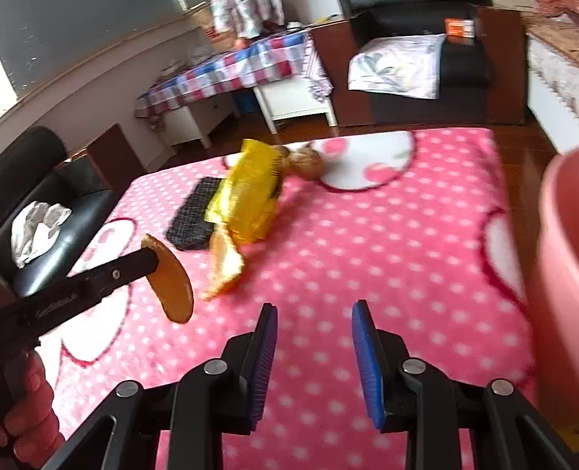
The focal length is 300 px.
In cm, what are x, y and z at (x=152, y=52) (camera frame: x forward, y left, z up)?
(172.3, 102.6, 131.2)

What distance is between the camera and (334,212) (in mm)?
260

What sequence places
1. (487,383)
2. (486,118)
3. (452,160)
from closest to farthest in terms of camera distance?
(487,383)
(452,160)
(486,118)

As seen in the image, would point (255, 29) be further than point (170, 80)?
No

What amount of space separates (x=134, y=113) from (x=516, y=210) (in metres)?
2.156

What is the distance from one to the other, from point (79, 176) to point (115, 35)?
1.213m

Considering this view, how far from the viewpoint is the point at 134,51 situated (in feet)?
5.224

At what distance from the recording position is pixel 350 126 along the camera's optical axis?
139.8 centimetres

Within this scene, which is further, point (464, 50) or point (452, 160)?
point (464, 50)

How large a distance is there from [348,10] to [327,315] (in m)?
1.892

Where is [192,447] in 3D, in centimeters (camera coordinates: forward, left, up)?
(4.9, 2.1, -4.5)

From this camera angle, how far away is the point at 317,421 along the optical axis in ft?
0.470

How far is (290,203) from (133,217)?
0.255 meters

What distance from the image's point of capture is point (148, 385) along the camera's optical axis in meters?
0.194

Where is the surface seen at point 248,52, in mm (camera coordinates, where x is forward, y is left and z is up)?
(1276, 217, 893)

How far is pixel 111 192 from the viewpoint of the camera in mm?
981

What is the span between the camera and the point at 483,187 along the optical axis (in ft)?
0.671

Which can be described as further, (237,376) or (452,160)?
(452,160)

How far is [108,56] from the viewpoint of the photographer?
143.2cm

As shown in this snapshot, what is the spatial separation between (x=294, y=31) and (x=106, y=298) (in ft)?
4.695

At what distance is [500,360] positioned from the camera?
119 millimetres

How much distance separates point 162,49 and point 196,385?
2.427 metres

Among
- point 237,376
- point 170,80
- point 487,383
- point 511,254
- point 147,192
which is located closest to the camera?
point 237,376
